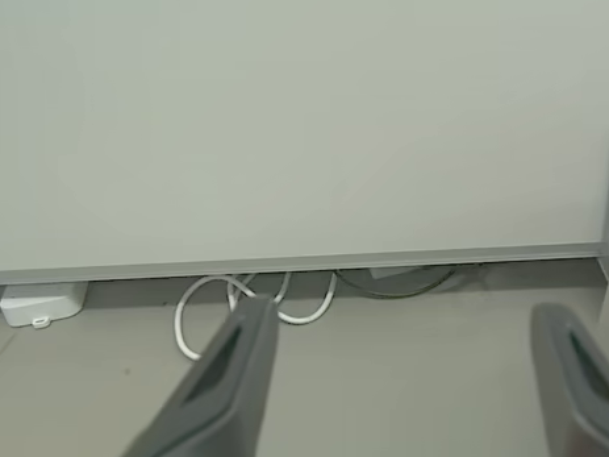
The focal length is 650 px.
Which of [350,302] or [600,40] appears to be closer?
[600,40]

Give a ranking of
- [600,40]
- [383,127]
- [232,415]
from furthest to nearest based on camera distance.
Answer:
[383,127], [600,40], [232,415]

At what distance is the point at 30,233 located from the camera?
2.597 ft

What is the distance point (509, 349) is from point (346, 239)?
22.1cm

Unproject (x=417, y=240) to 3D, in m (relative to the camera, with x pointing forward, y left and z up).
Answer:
(0.719, -0.126, -0.013)

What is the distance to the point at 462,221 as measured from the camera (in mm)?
696

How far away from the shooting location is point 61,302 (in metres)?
0.858

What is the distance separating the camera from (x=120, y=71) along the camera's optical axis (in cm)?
66.1

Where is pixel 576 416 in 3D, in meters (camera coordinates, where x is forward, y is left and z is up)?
(0.072, -0.032, -0.022)

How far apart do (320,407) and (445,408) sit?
0.426 ft

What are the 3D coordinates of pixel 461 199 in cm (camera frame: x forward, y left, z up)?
(68.1, -16.6, 3.2)

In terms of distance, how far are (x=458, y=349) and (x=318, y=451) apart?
19.5 cm

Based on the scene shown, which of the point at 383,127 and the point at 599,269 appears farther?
the point at 599,269

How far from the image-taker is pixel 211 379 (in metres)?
0.090

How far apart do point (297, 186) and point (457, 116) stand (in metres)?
0.183

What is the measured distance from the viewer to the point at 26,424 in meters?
0.719

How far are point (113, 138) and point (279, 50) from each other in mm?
202

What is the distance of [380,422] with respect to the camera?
0.633m

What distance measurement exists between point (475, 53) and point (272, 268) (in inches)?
13.20

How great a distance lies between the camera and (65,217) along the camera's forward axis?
77.1cm

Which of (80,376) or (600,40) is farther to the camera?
(80,376)

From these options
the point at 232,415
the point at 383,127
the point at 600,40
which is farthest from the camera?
the point at 383,127

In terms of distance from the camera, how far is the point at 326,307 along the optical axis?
0.791m
